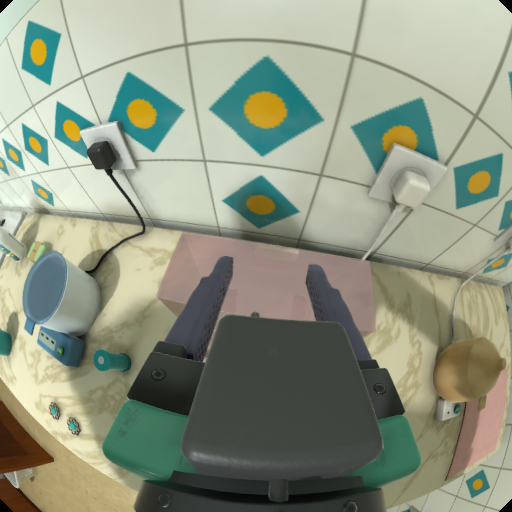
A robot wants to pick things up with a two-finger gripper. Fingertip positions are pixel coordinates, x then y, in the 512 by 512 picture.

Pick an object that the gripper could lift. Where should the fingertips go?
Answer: [[112, 345], [113, 378]]

